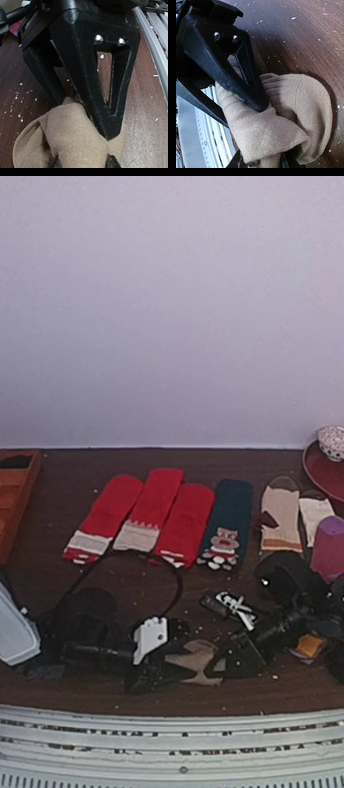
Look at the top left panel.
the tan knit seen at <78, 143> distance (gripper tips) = 2 cm
